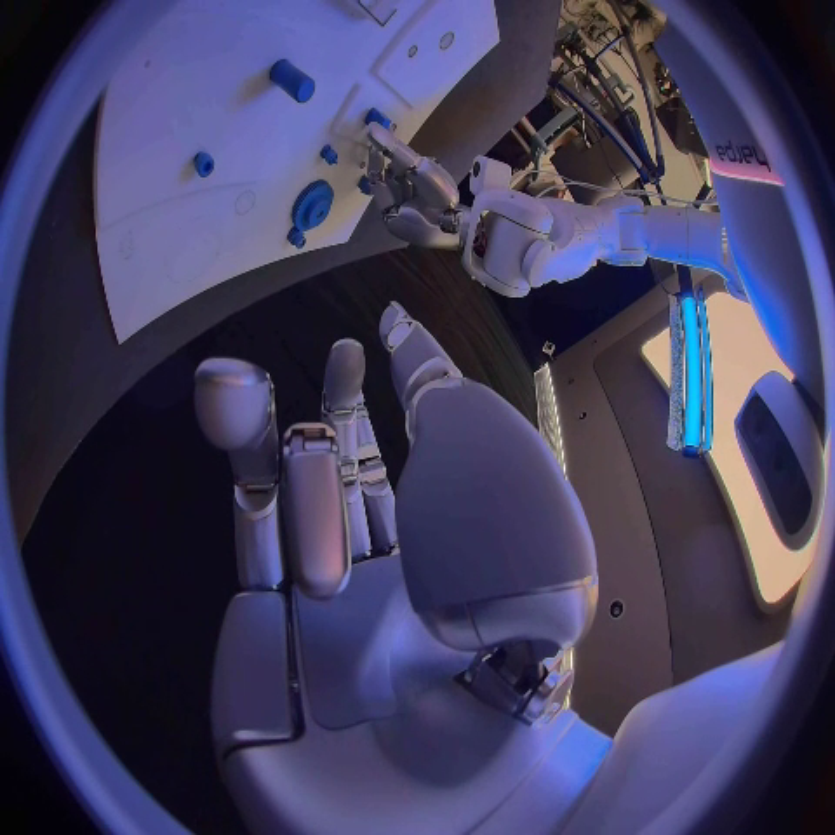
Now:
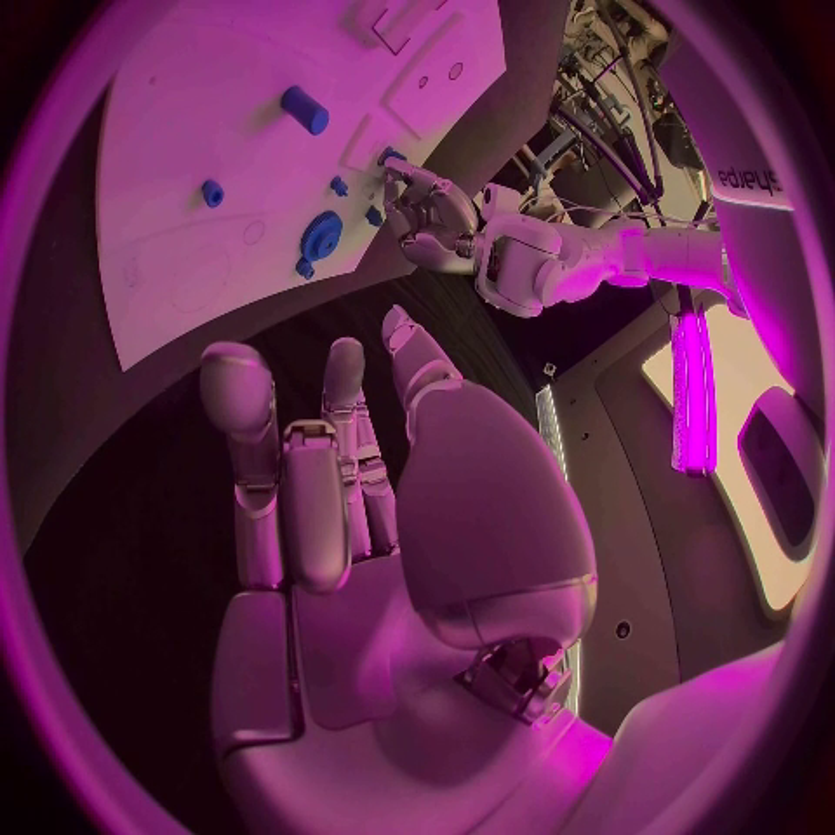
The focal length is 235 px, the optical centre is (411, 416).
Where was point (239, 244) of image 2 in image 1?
[230, 214]
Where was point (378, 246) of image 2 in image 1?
[370, 216]
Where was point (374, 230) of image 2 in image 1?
[367, 199]
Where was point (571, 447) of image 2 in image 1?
[569, 429]
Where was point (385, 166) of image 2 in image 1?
[369, 137]
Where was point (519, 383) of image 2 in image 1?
[518, 362]
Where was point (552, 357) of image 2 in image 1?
[551, 335]
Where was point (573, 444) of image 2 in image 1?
[571, 425]
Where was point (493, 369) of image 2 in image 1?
[491, 345]
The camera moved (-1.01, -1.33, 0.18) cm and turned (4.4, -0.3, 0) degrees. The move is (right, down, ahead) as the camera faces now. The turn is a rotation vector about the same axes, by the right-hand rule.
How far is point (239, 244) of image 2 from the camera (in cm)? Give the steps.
In image 1: (230, 214)
Lens distortion: too large to triangulate
Depth by eye ≈ 16.2 cm
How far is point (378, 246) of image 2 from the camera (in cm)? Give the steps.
In image 1: (370, 216)
Lens distortion: too large to triangulate
Depth by eye ≈ 42.2 cm
